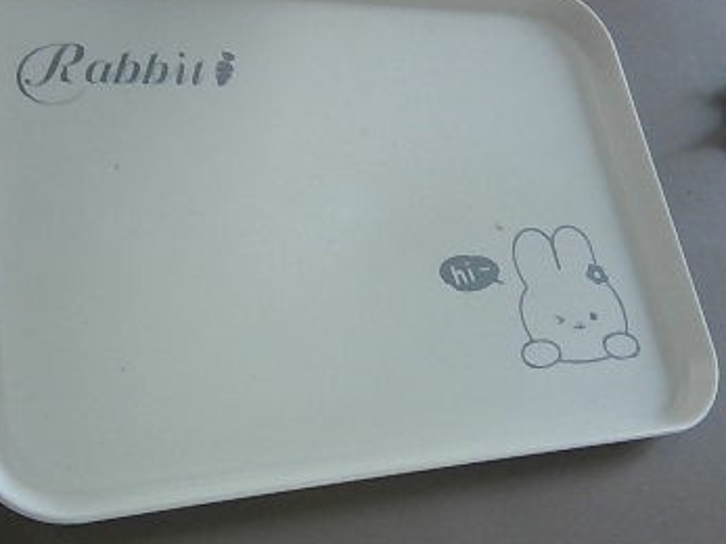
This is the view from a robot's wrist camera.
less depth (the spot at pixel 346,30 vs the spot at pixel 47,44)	spot at pixel 47,44
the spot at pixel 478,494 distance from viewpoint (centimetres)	37.2
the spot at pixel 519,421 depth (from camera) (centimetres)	39.0
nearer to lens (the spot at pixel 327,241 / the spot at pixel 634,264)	spot at pixel 327,241
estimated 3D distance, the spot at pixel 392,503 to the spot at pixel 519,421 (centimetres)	6.7
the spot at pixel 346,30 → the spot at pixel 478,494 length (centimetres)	20.6
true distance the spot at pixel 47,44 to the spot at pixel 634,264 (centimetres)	26.8
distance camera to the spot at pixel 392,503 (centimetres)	35.6
